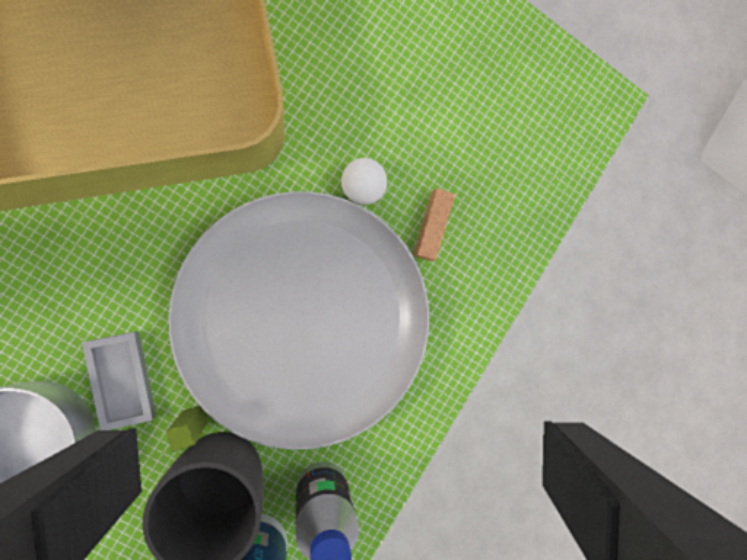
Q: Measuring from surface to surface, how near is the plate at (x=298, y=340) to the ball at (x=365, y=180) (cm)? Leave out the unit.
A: 0.5
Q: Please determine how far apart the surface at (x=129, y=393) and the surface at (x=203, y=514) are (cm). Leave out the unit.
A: 13.0
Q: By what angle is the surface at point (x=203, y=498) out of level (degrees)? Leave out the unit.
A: 0
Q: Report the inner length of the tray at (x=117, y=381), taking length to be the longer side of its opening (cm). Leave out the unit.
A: 6.8
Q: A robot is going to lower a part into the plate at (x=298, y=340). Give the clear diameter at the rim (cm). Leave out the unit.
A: 22.9
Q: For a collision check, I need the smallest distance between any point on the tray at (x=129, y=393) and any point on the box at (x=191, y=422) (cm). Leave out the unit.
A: 2.4
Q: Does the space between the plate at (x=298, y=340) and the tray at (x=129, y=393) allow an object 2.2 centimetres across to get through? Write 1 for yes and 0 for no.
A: 1
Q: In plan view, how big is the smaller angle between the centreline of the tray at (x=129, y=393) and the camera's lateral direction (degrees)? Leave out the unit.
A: 79
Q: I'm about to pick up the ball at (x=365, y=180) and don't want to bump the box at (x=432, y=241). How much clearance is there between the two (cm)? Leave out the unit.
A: 4.8
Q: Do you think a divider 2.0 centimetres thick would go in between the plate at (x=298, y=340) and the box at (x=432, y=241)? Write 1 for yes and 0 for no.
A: 0
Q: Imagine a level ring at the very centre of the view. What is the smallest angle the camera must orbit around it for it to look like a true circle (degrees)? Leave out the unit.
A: 9
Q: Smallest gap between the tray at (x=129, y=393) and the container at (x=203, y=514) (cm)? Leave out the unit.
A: 4.0
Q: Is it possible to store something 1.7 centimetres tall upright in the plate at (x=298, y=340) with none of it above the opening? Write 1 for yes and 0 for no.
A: 1
